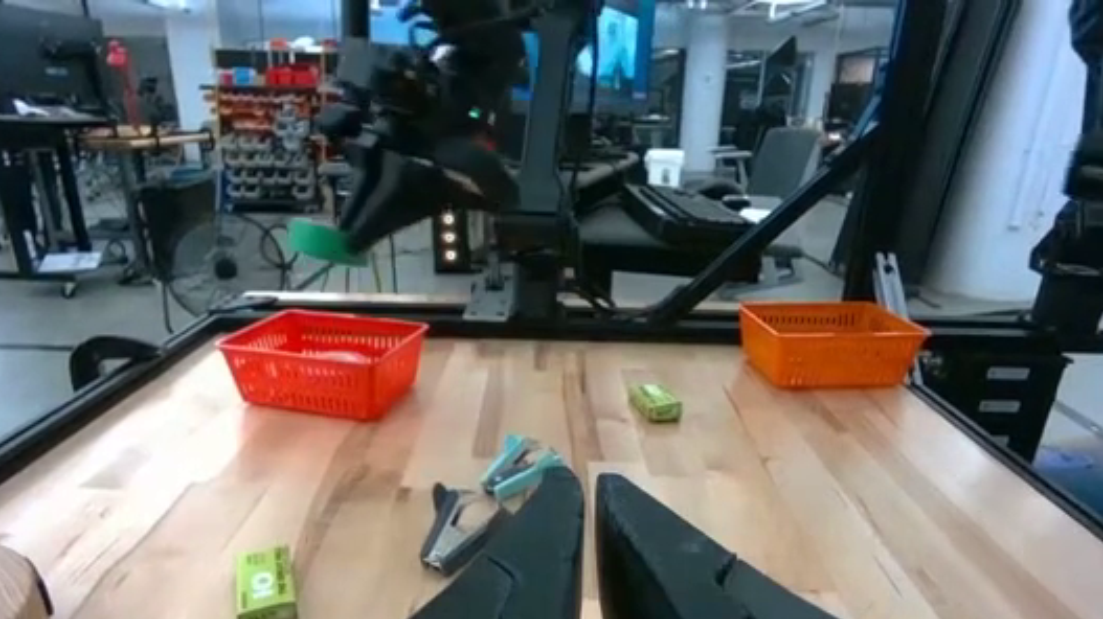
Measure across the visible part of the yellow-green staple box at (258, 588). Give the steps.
True size ≈ 3.0 cm
Edges: (237, 588), (296, 588)
Size in pixels = 296 - 237 = 59 px
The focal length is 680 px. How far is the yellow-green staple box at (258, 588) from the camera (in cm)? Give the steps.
Distance from the camera = focal length × true size / size in pixels = 680 × 3.0 / 59 = 34.6 cm
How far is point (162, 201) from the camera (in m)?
3.121
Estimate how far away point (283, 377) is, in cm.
55.2
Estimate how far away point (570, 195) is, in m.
0.732
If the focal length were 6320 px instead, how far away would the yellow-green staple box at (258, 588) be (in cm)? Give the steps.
Distance from the camera = focal length × true size / size in pixels = 6320 × 3.0 / 59 = 321.4 cm
